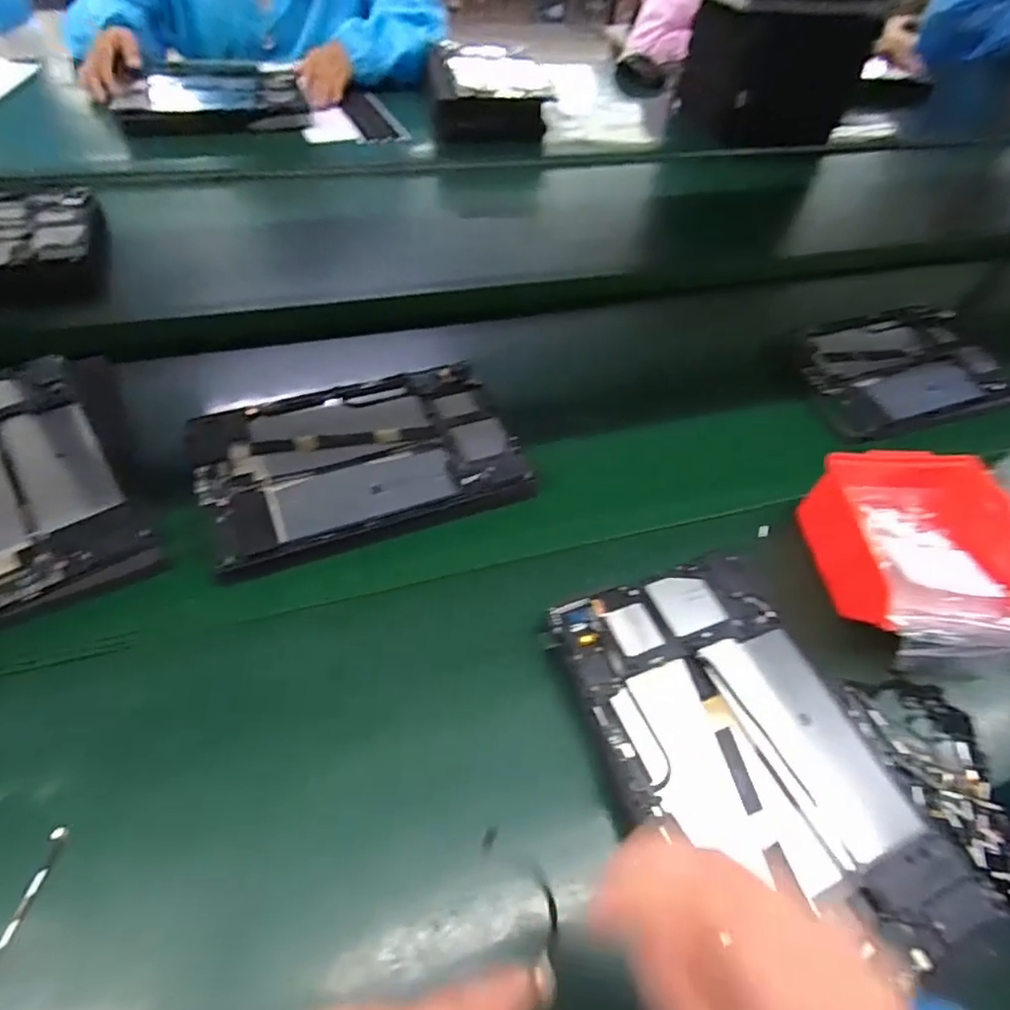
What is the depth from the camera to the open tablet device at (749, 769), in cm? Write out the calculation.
Opposite edges: (548, 611), (1009, 912)
Actual span parallel to the image plane ~ 32.6 cm
Span in pixels = sqrt((1009 - 548)**2 + (912 - 611)**2) = 551 px
Focal length ~ 610 px
Depth = focal length * actual span / span in pixels = 610 * 32.6 / 551 = 36.1 cm
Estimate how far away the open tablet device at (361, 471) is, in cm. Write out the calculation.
Opposite edges: (197, 506), (504, 424)
Actual span parallel to the image plane ~ 25.1 cm
Span in pixels = sqrt((504 - 197)**2 + (506 - 424)**2) = 318 px
Depth = focal length * actual span / span in pixels = 610 * 25.1 / 318 = 48.1 cm
